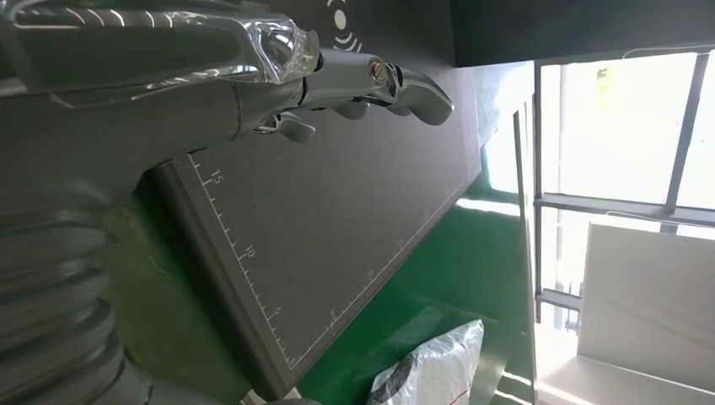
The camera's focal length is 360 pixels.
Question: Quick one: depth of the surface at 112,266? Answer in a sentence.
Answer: The distance from the camera to the surface at 112,266 is 19.4 centimeters.

